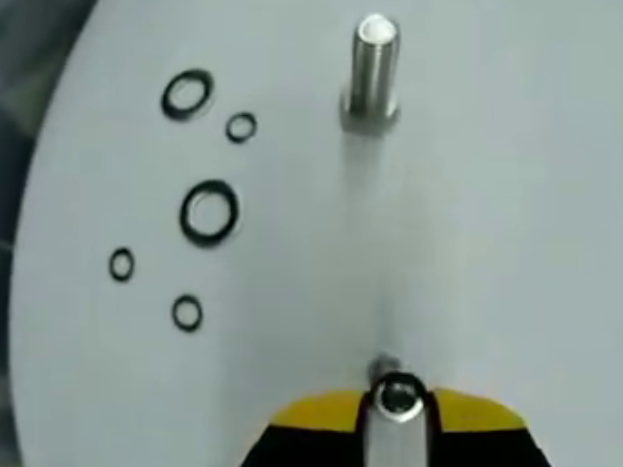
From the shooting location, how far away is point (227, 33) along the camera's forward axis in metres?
0.219

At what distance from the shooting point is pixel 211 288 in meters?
0.186

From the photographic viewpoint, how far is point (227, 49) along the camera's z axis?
0.709ft

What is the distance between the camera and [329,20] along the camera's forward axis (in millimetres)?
214

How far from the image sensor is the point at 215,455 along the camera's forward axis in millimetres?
169

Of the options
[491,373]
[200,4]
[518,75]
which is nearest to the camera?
[491,373]

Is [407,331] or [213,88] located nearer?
[407,331]

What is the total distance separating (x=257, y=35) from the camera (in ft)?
0.710

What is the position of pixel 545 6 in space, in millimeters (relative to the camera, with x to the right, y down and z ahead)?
(161, -167, 205)

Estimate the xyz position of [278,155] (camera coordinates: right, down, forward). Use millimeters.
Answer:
(-18, -40, 197)

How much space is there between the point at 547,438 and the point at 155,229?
0.234 meters

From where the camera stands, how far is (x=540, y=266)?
6.73 inches

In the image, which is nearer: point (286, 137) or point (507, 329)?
point (507, 329)

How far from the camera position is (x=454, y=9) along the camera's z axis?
8.22 inches

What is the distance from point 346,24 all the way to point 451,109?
86 millimetres

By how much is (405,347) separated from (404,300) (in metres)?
0.023

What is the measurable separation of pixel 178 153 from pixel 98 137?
6.5 cm

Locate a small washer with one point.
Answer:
[396, 398]
